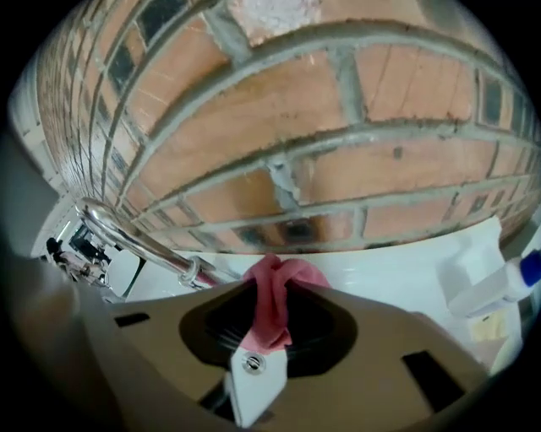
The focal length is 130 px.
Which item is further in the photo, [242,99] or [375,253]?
[375,253]

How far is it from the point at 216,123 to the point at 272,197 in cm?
7.4

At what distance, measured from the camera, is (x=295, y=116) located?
6.5 centimetres

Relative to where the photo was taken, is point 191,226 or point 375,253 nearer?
point 375,253

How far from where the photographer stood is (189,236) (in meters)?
0.216

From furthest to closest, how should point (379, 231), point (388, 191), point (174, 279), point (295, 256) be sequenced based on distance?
point (174, 279), point (295, 256), point (379, 231), point (388, 191)

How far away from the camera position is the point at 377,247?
138 millimetres

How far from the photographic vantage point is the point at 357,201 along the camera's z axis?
0.323 ft

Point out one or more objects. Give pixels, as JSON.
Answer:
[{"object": "pink cloth", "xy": [272, 309]}, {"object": "bottle", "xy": [495, 288]}, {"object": "faucet", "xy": [139, 243]}]

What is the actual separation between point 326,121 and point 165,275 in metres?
0.523

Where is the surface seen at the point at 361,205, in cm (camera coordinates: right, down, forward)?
(8.2, -0.8, 10.0)

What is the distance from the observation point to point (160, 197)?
14.8cm

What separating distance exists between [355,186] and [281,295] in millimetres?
104

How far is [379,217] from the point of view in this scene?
10.5 cm

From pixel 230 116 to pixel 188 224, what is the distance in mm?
176

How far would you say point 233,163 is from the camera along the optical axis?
0.096 meters

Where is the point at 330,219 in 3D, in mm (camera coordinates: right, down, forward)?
(61, 6, 120)

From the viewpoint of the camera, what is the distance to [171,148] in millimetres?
92
